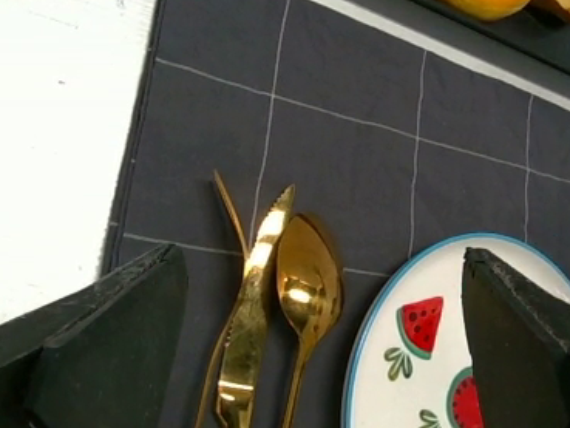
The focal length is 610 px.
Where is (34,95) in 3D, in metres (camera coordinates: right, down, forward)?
(-0.111, -0.053, 0.280)

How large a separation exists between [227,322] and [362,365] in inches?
3.01

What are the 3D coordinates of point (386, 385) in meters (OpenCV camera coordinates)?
(0.056, 0.093, 0.328)

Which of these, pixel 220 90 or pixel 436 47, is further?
pixel 436 47

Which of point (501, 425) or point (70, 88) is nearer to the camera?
point (501, 425)

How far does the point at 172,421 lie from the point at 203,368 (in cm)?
2.6

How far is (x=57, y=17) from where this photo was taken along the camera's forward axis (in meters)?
0.29

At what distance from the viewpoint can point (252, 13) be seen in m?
0.33

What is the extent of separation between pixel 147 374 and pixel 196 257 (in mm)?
175

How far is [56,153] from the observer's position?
0.919 feet

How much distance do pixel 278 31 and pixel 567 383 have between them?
29.1 centimetres

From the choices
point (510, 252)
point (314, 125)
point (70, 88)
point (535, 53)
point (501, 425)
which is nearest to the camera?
point (501, 425)

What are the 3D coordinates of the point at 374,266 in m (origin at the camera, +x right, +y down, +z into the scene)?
(0.051, 0.030, 0.342)

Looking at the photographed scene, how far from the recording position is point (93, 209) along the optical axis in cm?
28.4

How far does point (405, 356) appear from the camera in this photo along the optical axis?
0.34m

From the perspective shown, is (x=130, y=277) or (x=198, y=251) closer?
(x=130, y=277)

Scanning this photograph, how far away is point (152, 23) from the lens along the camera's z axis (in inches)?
12.10

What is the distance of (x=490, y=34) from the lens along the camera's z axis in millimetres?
386

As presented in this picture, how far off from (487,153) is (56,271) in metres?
0.27

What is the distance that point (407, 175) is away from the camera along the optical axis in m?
0.36

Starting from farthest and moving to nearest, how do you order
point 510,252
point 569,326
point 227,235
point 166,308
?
1. point 510,252
2. point 227,235
3. point 166,308
4. point 569,326

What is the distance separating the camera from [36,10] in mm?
285
